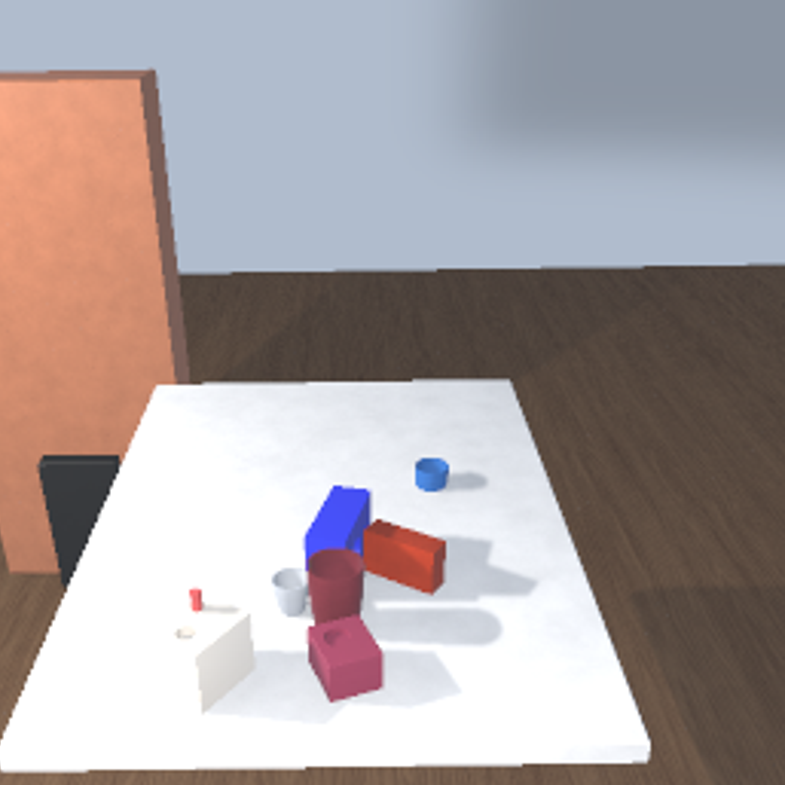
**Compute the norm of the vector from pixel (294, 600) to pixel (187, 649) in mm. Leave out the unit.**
182

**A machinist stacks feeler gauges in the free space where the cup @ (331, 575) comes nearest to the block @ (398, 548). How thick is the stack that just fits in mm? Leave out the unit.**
76

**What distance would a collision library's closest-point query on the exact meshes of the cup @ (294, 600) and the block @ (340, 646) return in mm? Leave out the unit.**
73

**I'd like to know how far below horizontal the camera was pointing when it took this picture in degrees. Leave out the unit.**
24

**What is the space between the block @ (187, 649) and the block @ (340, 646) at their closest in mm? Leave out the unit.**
60

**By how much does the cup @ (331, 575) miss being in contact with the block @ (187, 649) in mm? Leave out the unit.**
86

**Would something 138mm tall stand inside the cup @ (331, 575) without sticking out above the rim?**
No

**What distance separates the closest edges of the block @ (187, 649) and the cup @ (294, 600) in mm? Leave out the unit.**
85

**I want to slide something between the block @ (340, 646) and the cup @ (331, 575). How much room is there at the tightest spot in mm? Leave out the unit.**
19

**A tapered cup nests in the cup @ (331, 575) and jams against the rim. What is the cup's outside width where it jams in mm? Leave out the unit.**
61

